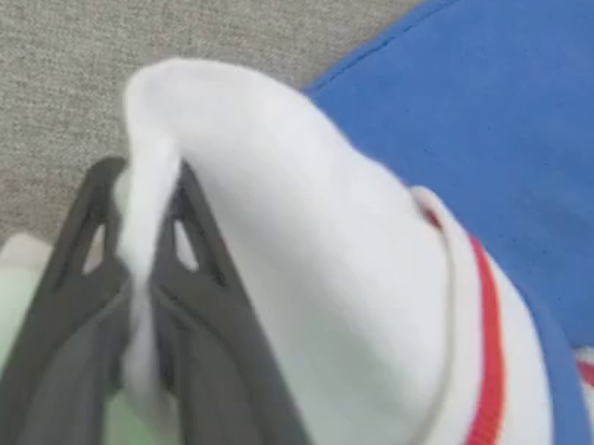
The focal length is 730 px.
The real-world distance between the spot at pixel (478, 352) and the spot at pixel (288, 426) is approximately 4.4 centimeters.
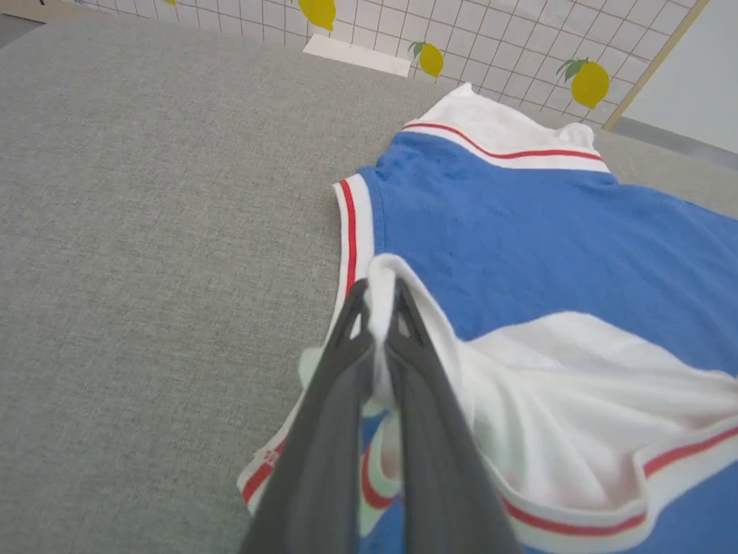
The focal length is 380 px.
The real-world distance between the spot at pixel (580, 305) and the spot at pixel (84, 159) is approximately 31.5 centimeters.
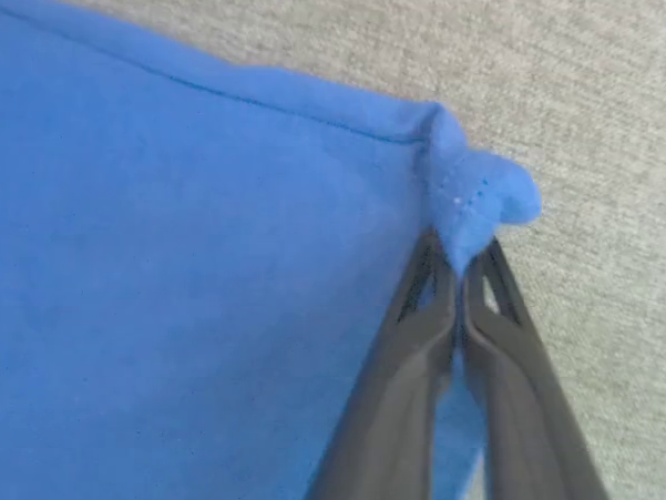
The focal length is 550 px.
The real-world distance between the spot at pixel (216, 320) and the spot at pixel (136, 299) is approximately 1.4 centimeters.
